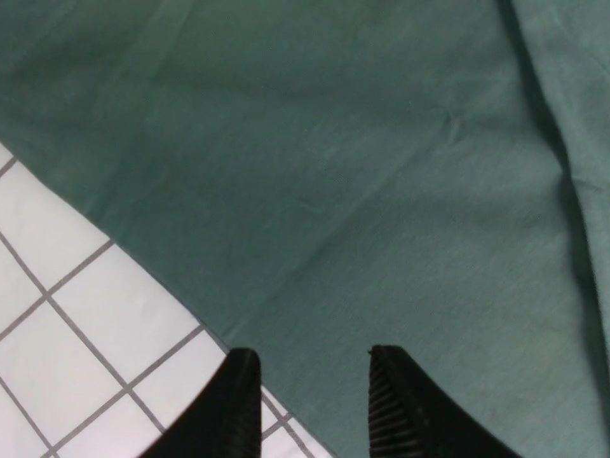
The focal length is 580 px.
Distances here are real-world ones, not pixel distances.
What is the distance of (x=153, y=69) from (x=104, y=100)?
0.023m

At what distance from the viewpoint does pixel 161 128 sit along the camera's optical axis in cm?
22.2

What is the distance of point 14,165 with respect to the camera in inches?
9.02

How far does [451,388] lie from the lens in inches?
8.71

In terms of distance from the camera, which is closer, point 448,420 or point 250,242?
point 448,420

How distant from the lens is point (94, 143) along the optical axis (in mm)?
225

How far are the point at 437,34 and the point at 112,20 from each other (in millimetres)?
123

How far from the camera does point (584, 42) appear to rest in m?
0.211

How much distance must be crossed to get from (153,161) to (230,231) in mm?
40

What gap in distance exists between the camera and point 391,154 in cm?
21.7

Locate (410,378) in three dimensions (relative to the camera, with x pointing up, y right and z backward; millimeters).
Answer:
(-25, 18, -98)

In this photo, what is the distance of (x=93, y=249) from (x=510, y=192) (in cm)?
16.2

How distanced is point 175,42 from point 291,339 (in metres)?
0.122

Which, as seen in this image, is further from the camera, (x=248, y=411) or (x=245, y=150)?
(x=245, y=150)

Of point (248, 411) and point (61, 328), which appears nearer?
point (248, 411)

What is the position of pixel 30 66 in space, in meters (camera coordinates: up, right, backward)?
(0.063, -0.107, -0.225)

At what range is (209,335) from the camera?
0.744 feet

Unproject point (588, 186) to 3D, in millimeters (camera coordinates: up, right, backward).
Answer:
(15, 104, -214)

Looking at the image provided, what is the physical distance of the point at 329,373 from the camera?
0.223m

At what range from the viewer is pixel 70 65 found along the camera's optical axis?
0.224 metres

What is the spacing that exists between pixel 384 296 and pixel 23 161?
15.1 cm
